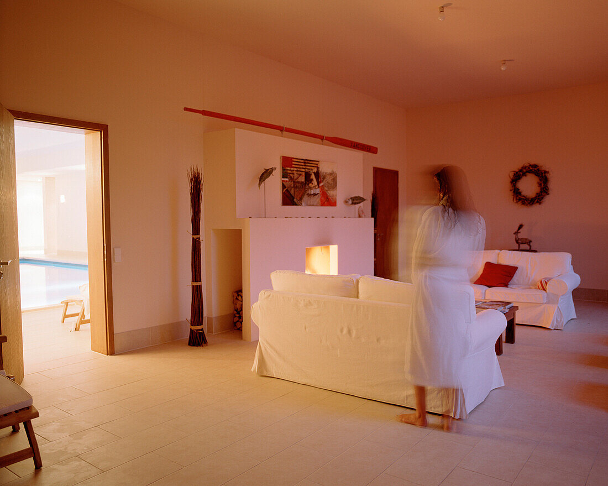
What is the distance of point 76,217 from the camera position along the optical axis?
14.6 meters

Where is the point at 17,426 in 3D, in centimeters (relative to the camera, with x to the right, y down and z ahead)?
(-183, 117, 308)

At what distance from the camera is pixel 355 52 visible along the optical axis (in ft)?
20.3

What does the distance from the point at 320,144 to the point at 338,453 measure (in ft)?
17.1

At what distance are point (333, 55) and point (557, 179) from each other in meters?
4.47

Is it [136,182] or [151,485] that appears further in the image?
[136,182]

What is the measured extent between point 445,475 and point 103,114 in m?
4.23

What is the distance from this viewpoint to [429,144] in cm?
934

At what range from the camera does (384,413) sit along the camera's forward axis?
130 inches

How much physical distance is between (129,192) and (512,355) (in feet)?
13.5

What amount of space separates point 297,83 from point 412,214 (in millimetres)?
4210

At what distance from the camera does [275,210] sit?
6031 mm

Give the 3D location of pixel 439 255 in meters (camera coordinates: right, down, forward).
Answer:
(0.81, 0.07, 2.89)

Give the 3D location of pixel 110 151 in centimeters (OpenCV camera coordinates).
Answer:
(-190, -90, 474)

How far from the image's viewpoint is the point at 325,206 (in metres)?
6.81

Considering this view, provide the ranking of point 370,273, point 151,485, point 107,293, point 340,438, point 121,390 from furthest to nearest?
point 370,273
point 107,293
point 121,390
point 340,438
point 151,485

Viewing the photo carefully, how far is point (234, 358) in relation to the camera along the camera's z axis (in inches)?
184

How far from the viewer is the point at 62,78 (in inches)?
171

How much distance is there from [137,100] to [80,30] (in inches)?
31.1

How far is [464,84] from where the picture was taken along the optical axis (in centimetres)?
774

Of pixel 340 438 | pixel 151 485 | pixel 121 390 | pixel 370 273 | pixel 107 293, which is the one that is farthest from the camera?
pixel 370 273

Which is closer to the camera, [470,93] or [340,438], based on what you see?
[340,438]

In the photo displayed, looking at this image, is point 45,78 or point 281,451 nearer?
point 281,451
